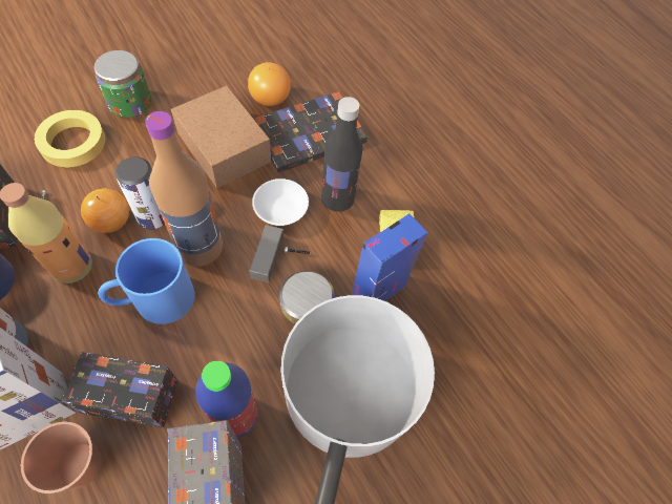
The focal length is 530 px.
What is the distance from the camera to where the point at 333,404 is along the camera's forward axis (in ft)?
2.52

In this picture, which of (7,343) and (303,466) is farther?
(303,466)

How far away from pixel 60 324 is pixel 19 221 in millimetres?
186

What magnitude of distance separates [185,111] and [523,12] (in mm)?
832

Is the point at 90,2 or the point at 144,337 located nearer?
the point at 144,337

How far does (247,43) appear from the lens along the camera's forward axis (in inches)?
44.45

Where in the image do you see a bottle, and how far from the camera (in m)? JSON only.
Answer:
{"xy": [227, 396], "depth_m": 0.599}

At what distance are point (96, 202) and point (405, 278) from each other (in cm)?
50.6

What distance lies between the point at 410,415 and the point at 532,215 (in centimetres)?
43.9

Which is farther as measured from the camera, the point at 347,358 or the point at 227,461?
the point at 347,358

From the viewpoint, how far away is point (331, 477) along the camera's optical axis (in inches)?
24.08

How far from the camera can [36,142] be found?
938mm

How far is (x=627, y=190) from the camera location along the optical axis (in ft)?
3.29

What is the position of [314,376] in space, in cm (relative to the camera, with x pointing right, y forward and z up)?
(-3.2, 78.7, -18.6)

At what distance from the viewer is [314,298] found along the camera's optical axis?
0.81m

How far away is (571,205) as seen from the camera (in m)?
0.98

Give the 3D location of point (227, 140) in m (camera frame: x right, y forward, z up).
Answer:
(-0.189, 0.916, 0.194)

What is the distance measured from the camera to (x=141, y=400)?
0.69 m
